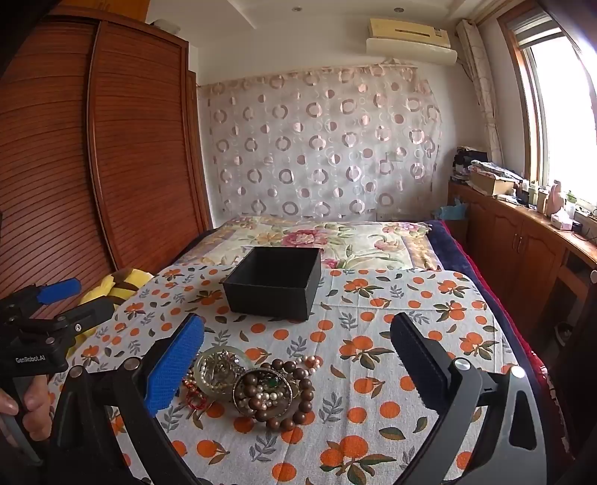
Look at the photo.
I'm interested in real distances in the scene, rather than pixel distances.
Distance, the point at (243, 214) to the point at (292, 252)? No need to be exact. roughly 208 centimetres
Give the 3D distance separating the point at (491, 266) and the point at (233, 193). No need to be exact. roughly 243 centimetres
What distance separates the point at (233, 193) from the camera? No need to be exact. roughly 230 centimetres
Looking at this photo, what's the depth of the point at (290, 153)? No need to be exact. roughly 204 centimetres
Estimate the distance between the camera and the point at (491, 266). No need to be exact. roughly 118 centimetres
depth of the point at (292, 252)
No need to be exact. roughly 41 centimetres
What distance separates the point at (365, 360) from the camera? No need to be exact. roughly 24 centimetres
